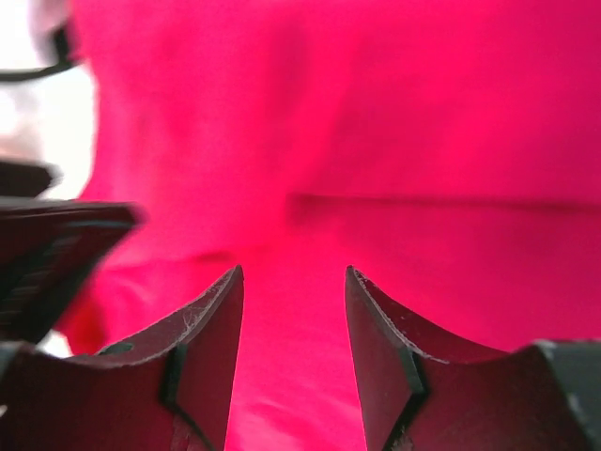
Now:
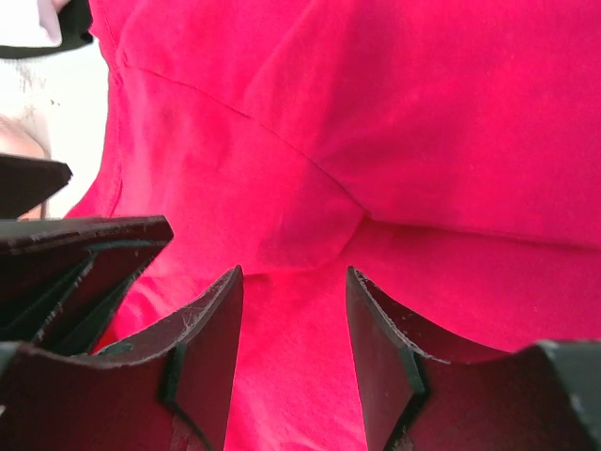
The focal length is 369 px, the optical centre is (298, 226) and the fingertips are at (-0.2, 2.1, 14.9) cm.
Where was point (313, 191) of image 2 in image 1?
[261, 174]
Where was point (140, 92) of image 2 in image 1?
[121, 103]
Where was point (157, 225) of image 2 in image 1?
[122, 208]
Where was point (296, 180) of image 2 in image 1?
[250, 165]
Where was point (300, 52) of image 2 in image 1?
[245, 59]
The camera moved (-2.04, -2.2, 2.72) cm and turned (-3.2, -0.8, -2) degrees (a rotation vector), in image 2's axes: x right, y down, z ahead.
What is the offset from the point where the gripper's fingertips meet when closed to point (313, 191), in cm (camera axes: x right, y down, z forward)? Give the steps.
Same point in image 1: (261, 174)
Lens distortion: small
Corrected for the turn = (261, 174) rotated by (3.2, 0.8, 2) degrees = (268, 152)
Shift in x = 268 − 313 = -45 px
Pixels from centre = 268 − 298 = -30 px
Depth = (focal length × move right − pixels from centre × move ahead) / shift = (369 × (-2.04) − (-30) × 2.72) / (-45) = (-752.76 − (-81.6)) / (-45) = -671.16 / (-45) = 14.9 cm
Right of the camera = (x − centre x) × depth / focal length = (313 − 298) × 14.9 / 369 = 0.6 cm
Down from the camera = (y − centre y) × depth / focal length = (191 − 226) × 14.9 / 369 = -1.4 cm
Offset = (right, down, depth) − fingertips = (0.6, -1.4, 14.9) − (-0.2, 2.1, 14.9) = (0.8, -3.5, 0.0) cm
Between the fingers? no
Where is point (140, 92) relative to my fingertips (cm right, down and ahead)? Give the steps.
Same point in image 1: (121, 103)
Lens distortion: small
Corrected for the turn = (121, 103) rotated by (3.2, 0.8, 2) degrees = (128, 74)
Shift in y = 74 − 92 = -18 px
Pixels from centre = 74 − 226 = -152 px
Depth = (focal length × move down − pixels from centre × move ahead) / shift = (369 × (-2.2) − (-152) × 2.72) / (-18) = (-811.8 − (-413.44)) / (-18) = -398.36 / (-18) = 22.1 cm
Right of the camera ≈ -9.6 cm
Down from the camera ≈ -8.2 cm
Offset = (right, down, depth) − fingertips = (-9.6, -8.2, 22.1) − (-0.2, 2.1, 14.9) = (-9.4, -10.3, 7.2) cm
Between the fingers? no
